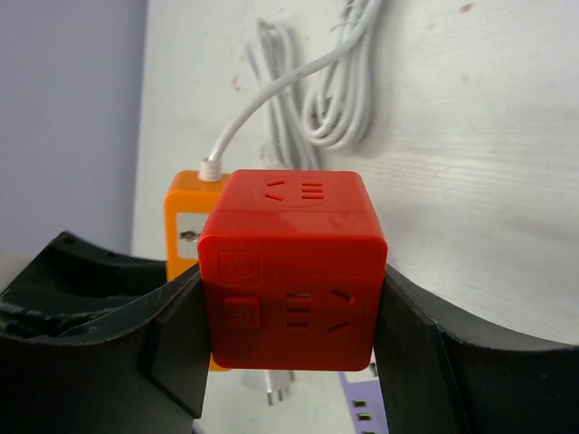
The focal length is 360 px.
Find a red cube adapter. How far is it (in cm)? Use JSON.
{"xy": [292, 248], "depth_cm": 10.6}
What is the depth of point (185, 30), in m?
0.514
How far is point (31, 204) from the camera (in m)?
0.580
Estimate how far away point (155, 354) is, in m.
0.080
